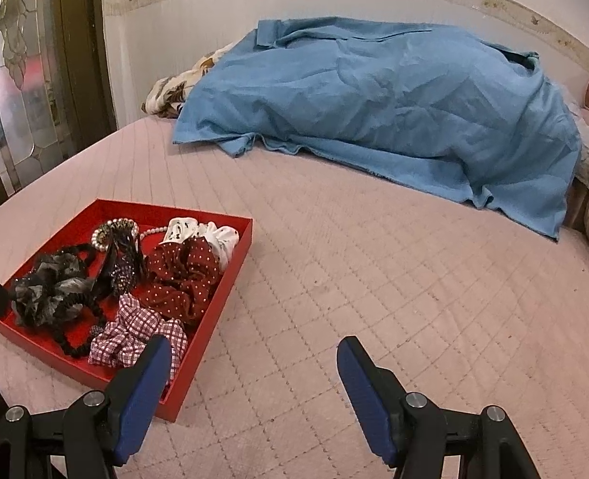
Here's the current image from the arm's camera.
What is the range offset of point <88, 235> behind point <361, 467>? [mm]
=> roughly 171 millimetres
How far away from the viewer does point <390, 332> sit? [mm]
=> roughly 270 millimetres
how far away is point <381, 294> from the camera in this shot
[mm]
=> roughly 310 millimetres
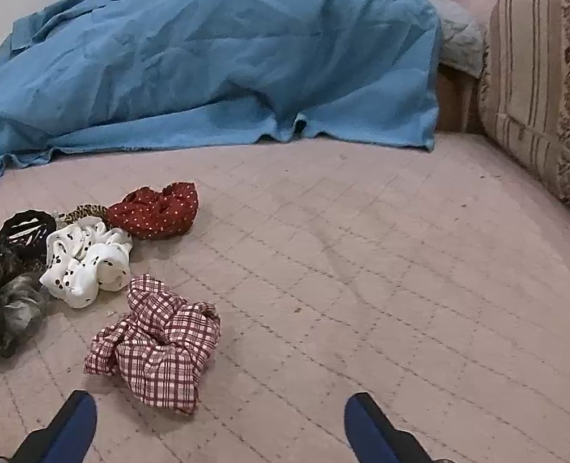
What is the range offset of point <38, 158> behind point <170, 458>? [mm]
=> roughly 366 millimetres
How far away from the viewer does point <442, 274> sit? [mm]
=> roughly 271 millimetres
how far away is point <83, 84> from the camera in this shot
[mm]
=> roughly 472 millimetres
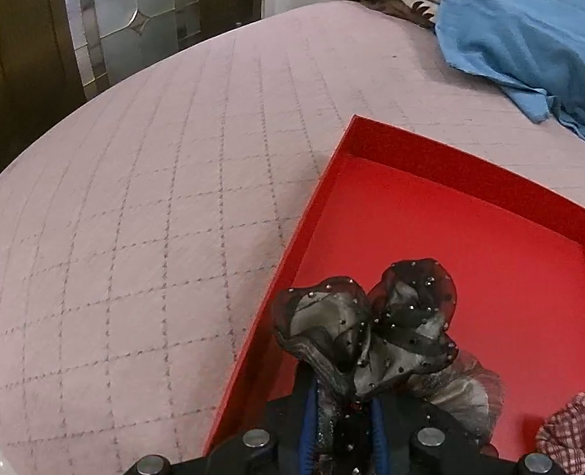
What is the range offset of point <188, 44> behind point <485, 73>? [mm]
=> roughly 417 millimetres
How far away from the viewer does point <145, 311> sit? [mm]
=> roughly 176 millimetres
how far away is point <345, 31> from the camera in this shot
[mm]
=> roughly 488 millimetres
